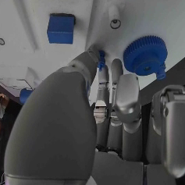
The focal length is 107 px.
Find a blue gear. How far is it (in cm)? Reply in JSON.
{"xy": [144, 54], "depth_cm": 11.3}
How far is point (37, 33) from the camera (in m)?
0.109
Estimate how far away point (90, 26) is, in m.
0.104
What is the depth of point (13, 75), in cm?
16.0
